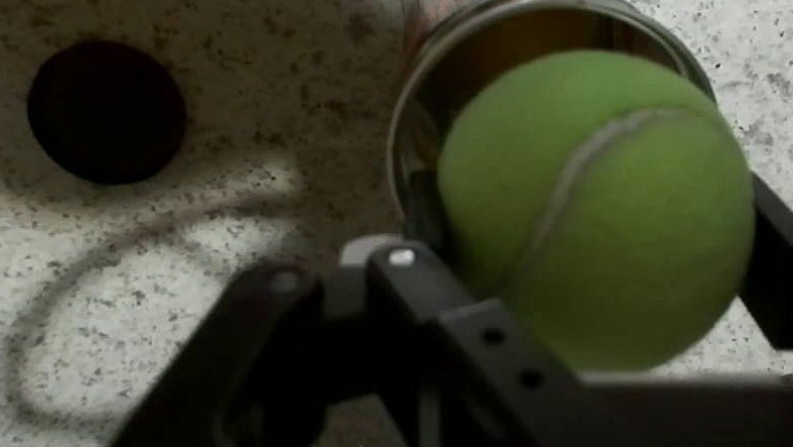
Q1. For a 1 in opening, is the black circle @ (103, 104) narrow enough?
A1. no

